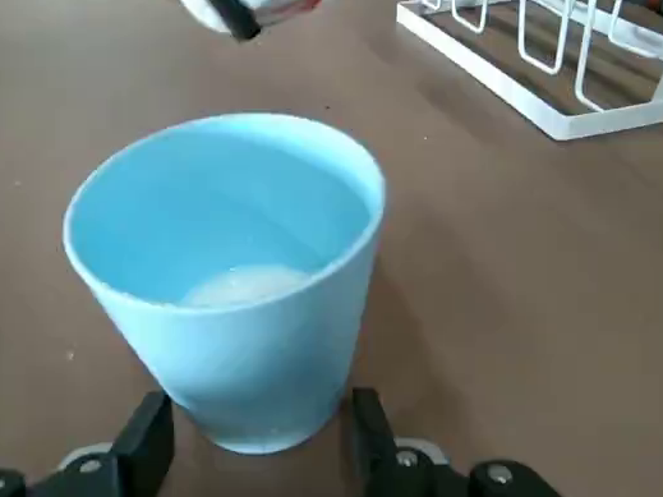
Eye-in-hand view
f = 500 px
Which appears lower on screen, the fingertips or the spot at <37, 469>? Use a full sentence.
The spot at <37, 469> is lower in the camera image.

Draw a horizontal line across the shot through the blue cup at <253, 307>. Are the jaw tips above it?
No.

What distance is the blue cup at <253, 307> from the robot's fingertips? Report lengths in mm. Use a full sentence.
The separation between the fingertips and the blue cup at <253, 307> measures 76 mm.

